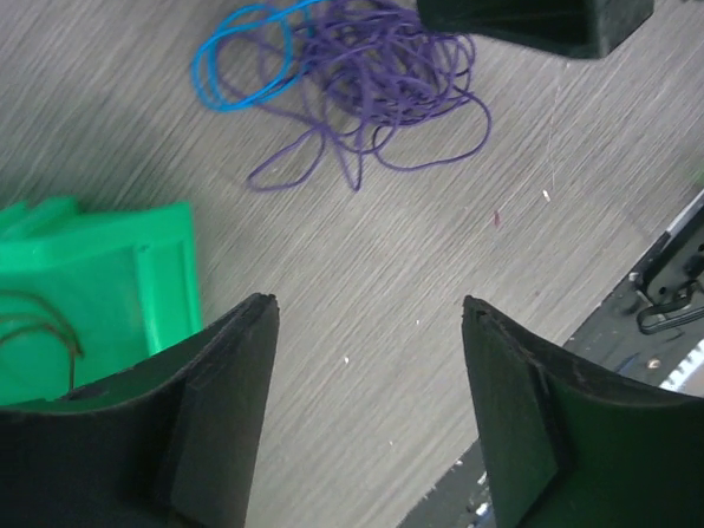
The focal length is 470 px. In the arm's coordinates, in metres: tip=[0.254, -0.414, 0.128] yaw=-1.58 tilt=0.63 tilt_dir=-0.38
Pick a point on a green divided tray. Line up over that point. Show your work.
Green divided tray: pixel (116, 273)
Spot straight below the gripper: (318, 223)
Error right in the picture ≈ -0.100 m
Error up in the picture ≈ -0.017 m
Picture right, in the arm's axes = (cos(yaw), sin(yaw)) = (cos(-1.58), sin(-1.58)) = (-0.009, -1.000)
Picture up, in the arm's axes = (-sin(yaw), cos(yaw)) = (1.000, -0.009)
Move = error right × picture right + error up × picture up = -0.100 × (-0.009, -1.000) + (-0.017) × (1.000, -0.009) = (-0.016, 0.100) m
Goal = tip + move = (0.254, -0.414) + (-0.016, 0.100) = (0.238, -0.314) m
Length of the move = √((-0.016)² + 0.100²) = 0.101 m
Lined up already (within 0.02 m)? 0.101 ≥ 0.02, so no
